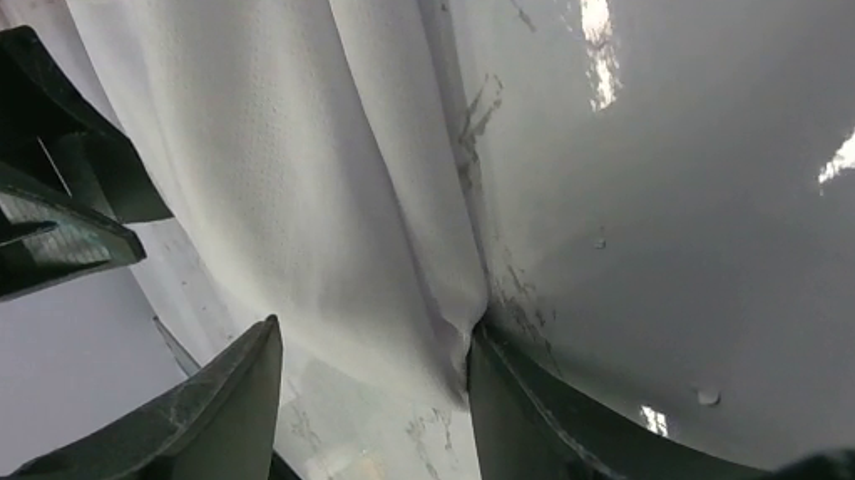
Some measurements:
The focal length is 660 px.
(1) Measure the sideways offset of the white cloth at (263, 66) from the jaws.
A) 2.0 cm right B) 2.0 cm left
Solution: B
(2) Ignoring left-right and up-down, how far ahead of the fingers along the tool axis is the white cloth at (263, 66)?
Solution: 2.5 cm.
